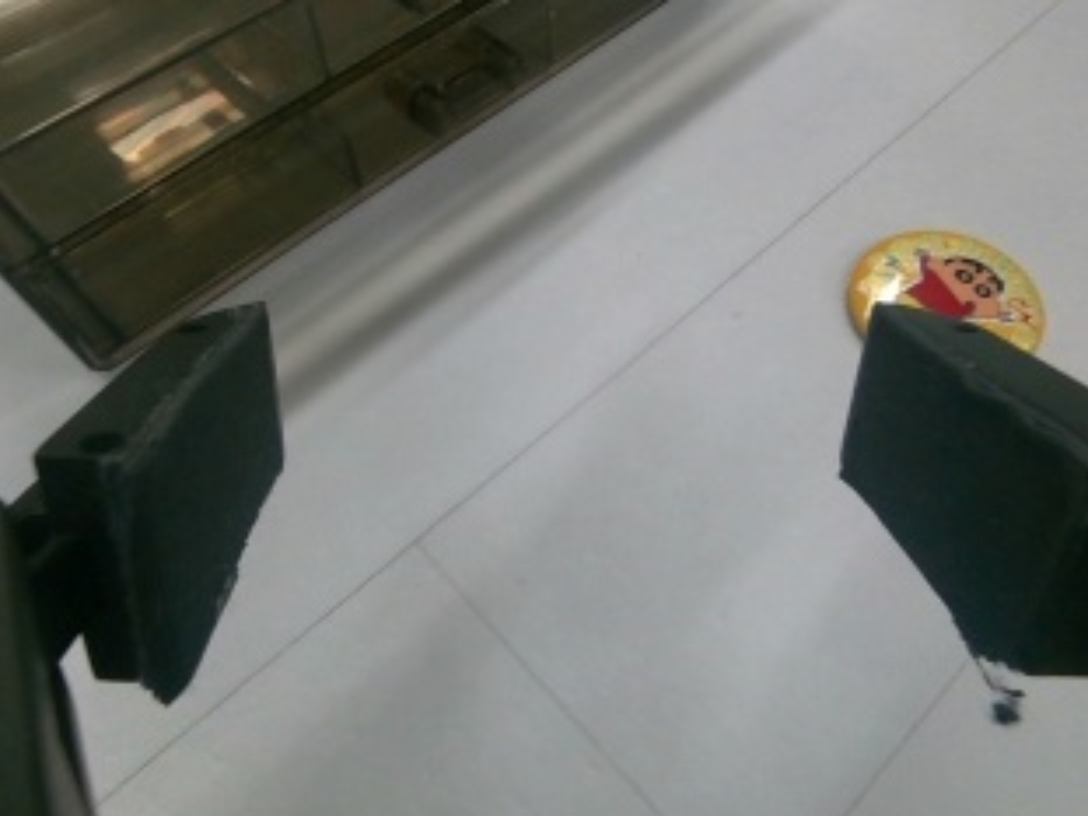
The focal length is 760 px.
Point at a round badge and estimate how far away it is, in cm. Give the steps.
Position in the image: (932, 271)
Edges: (853, 278), (1038, 297)
Apparent size = sqrt((1038 - 853)**2 + (297 - 278)**2) = 186 px
Physical size ~ 4.2 cm
Depth = focal length * physical size / apparent size = 760 * 4.2 / 186 = 17.2 cm
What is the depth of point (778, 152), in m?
0.210
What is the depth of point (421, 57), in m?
0.187
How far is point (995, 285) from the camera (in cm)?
17.9
